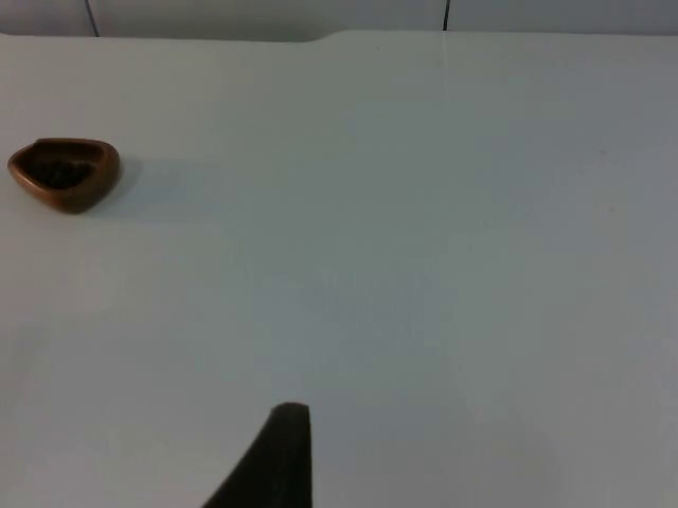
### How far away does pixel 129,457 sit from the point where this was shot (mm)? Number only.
403

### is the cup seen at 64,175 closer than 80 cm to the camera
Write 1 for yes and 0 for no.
1

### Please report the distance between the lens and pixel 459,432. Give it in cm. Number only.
41.0

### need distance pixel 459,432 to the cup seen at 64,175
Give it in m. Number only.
0.377

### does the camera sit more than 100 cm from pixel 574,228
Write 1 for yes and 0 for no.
0

